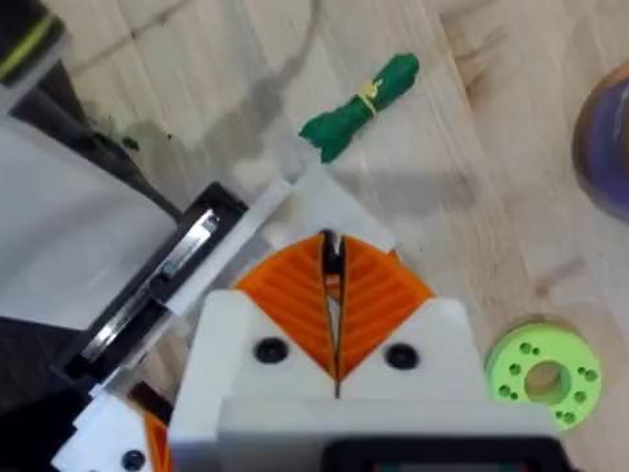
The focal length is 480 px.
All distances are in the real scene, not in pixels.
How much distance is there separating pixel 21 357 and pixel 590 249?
4.291ft

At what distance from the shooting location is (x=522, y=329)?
384 millimetres

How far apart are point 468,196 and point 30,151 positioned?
0.321m

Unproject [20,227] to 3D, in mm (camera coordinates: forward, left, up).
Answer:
(144, 88, 3)

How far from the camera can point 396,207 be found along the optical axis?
0.385m

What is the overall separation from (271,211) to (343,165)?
0.632 feet

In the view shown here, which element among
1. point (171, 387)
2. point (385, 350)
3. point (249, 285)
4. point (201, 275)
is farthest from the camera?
point (171, 387)

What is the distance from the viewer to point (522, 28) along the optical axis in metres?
0.367

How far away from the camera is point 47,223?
151mm

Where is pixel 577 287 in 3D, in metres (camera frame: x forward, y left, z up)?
(0.390, -0.216, -0.043)

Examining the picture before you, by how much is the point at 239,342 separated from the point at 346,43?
0.296 metres

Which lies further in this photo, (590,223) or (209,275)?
(590,223)

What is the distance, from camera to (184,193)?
1.273ft

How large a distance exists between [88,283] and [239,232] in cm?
5.9

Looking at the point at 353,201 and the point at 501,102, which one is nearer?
the point at 353,201

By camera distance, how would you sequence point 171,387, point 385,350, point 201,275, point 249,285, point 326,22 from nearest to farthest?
point 385,350 → point 249,285 → point 201,275 → point 326,22 → point 171,387

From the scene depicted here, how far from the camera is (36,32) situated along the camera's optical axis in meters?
0.101

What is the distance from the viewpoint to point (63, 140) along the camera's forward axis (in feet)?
0.632

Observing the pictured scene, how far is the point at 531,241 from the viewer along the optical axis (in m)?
0.386

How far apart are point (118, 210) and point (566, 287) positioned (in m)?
0.355

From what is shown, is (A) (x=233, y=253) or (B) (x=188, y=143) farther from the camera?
(B) (x=188, y=143)

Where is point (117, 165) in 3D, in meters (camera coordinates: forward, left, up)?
(0.209, 0.085, 0.030)

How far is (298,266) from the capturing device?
17.6cm
